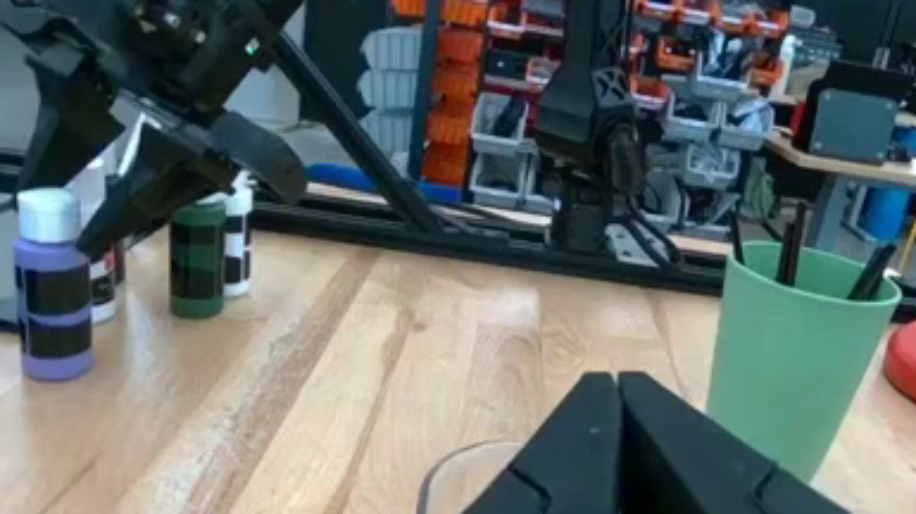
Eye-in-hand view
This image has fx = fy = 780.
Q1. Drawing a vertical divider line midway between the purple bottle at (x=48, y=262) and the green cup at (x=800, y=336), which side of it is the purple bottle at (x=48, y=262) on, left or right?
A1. left

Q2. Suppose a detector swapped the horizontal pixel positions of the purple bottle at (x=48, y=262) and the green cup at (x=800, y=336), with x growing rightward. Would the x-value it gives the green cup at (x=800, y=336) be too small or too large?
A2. too small

